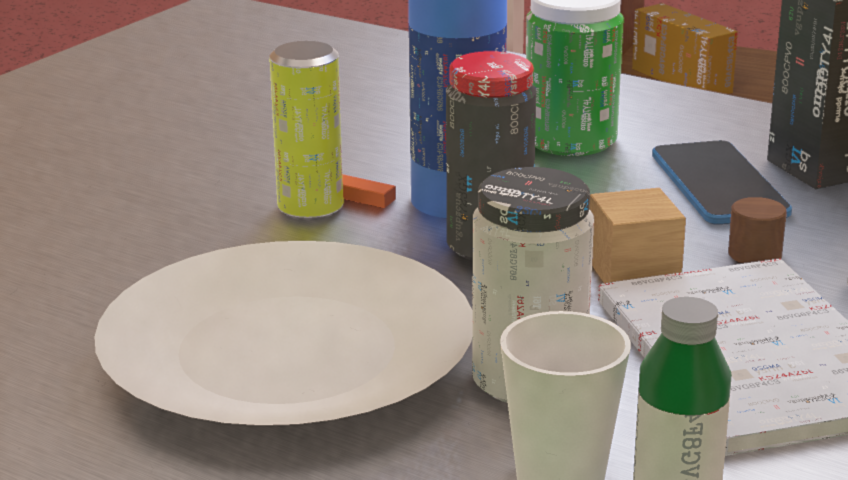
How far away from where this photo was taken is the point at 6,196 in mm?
1309

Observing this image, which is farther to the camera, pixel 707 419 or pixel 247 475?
pixel 247 475

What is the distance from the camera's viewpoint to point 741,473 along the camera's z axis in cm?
94.1

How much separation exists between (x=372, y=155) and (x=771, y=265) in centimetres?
38.4

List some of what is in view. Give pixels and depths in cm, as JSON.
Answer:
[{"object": "block", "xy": [368, 191], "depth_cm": 128.3}, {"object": "jar", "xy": [526, 258], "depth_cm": 95.9}]

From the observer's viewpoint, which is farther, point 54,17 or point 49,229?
point 54,17

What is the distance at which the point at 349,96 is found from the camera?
1.51 metres

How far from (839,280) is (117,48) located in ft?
2.68

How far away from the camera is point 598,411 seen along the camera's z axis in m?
0.89

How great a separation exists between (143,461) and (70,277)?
260mm

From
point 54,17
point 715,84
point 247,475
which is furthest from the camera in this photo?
point 54,17

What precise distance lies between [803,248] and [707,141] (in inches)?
7.84

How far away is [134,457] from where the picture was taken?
37.87 inches

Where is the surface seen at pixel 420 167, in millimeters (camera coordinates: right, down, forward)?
(-3, -57, 1260)

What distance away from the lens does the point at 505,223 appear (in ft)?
3.14

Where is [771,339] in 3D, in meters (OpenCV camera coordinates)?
(0.231, 0.066, 1.059)

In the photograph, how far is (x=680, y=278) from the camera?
1.14 meters

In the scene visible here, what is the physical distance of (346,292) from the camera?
3.731ft
